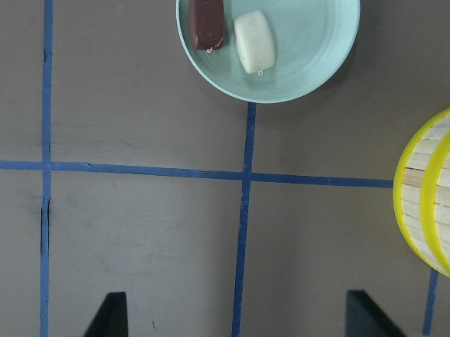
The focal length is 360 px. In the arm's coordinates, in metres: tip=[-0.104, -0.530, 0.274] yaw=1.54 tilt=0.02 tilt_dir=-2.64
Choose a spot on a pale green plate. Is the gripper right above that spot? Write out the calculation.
Pale green plate: pixel (313, 18)
Spot straight below the gripper: (218, 198)
Error right in the picture ≈ 0.110 m
Error up in the picture ≈ 0.207 m
Picture right, in the arm's axes = (cos(yaw), sin(yaw)) = (cos(1.54), sin(1.54)) = (0.031, 1.000)
Picture up, in the arm's axes = (-sin(yaw), cos(yaw)) = (-1.000, 0.031)
Move = error right × picture right + error up × picture up = 0.110 × (0.031, 1.000) + 0.207 × (-1.000, 0.031) = (-0.204, 0.116) m
Target = tip + move = (-0.104, -0.530) + (-0.204, 0.116) = (-0.308, -0.414) m
Length of the move = √((-0.204)² + 0.116²) = 0.235 m
Lined up (within 0.02 m)? 0.235 ≥ 0.02, so no
